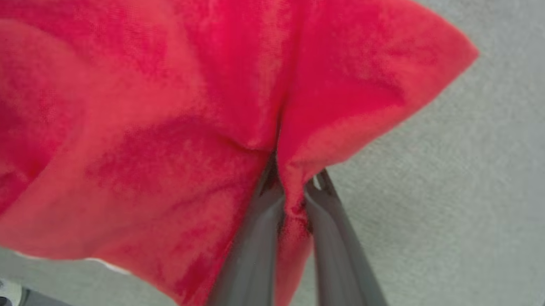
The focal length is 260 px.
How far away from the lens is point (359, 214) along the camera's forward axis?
137mm

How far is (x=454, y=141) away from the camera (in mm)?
141

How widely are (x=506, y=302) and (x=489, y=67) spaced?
17.7 centimetres

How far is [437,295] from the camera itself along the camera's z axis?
16.3cm

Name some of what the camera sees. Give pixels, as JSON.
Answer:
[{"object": "garment", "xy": [139, 87]}]

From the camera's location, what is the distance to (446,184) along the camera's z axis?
145 millimetres

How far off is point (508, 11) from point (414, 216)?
0.136 m

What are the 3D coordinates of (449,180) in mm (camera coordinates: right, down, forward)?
(105, 16, 145)

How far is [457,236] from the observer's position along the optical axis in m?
0.155

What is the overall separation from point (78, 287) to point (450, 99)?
22.8 centimetres

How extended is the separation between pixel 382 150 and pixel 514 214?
0.120 meters

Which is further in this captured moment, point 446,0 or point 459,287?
point 459,287

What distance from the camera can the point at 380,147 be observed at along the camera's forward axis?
13.1 cm

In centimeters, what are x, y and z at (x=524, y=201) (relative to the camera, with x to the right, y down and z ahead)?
(17.5, 3.4, 16.2)

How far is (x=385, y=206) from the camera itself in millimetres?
139

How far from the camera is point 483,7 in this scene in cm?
13.1

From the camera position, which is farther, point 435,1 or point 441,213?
point 441,213

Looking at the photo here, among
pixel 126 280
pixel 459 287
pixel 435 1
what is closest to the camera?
pixel 435 1
